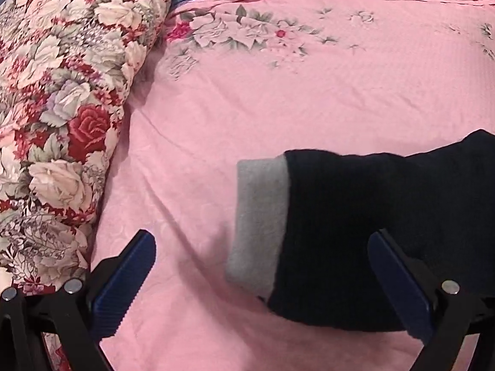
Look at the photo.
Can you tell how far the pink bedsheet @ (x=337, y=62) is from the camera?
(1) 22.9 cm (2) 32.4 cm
(2)
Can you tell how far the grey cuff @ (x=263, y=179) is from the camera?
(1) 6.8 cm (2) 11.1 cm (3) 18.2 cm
(3)
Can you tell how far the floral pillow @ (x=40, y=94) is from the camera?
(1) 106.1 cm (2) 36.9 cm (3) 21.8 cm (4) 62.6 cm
(3)
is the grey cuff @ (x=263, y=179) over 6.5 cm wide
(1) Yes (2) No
(2)
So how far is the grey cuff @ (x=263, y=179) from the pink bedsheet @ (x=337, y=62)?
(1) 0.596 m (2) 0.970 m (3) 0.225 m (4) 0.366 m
(3)
